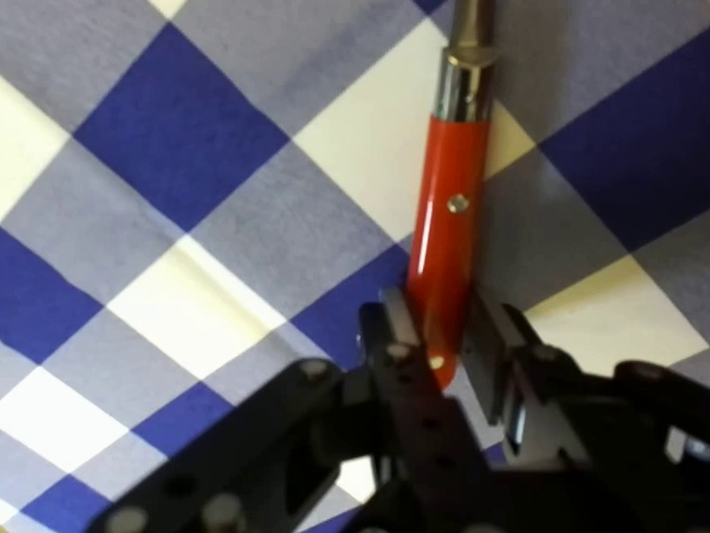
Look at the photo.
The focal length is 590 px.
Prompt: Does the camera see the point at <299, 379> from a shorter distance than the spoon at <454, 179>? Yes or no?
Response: Yes.

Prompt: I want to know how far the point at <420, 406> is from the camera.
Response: 10.4 cm.

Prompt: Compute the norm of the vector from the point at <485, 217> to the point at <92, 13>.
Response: 11.2 cm.

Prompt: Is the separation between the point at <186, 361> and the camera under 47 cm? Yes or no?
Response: Yes.

